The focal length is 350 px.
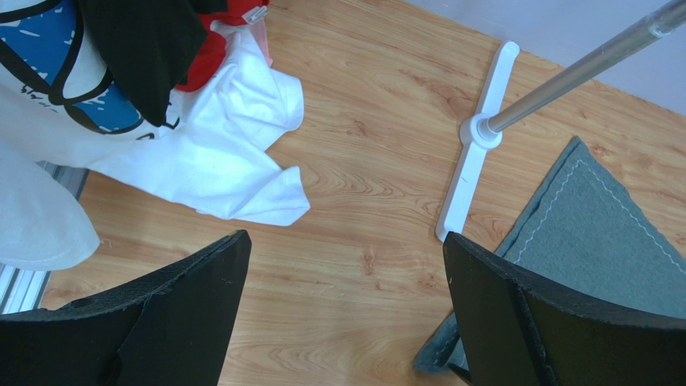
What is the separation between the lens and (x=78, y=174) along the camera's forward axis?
1.114ft

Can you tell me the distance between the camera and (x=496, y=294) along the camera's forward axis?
9.7 centimetres

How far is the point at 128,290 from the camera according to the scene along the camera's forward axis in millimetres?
84

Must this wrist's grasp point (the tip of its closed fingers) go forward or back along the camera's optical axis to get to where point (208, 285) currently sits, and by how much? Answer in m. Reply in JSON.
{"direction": "back", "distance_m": 0.043}

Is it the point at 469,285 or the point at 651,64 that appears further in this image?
the point at 651,64

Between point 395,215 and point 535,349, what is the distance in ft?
1.27

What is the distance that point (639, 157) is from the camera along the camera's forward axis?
0.65 metres

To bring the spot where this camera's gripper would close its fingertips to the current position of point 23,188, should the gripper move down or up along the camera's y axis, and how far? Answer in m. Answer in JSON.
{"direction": "up", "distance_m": 0.023}

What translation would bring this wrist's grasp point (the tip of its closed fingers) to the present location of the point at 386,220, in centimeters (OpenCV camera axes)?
(5.1, 1.3, 30.8)

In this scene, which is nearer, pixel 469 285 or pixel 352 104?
pixel 469 285

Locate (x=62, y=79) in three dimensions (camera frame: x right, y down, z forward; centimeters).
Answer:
(-16.6, -6.8, 20.0)

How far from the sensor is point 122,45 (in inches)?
8.36

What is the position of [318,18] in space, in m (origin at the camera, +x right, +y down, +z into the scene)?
(-0.042, -0.255, 0.496)

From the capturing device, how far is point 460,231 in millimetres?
467

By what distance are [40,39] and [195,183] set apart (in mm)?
212

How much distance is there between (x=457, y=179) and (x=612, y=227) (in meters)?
0.32

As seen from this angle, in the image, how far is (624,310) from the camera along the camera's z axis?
72mm

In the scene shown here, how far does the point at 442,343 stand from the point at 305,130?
32.4cm

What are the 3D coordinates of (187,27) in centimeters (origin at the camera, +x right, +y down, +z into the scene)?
(-12.4, -13.1, 26.7)

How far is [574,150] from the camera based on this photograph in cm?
59.7

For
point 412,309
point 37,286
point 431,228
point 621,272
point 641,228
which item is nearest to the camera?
point 37,286

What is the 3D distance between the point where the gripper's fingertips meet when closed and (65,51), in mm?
191

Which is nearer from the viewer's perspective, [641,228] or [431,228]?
[431,228]

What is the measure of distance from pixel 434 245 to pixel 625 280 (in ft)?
1.19

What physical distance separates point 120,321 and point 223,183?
33.9 cm

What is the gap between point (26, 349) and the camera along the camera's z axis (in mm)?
49

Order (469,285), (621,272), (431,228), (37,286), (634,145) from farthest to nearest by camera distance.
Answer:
(634,145) > (621,272) > (431,228) > (37,286) > (469,285)
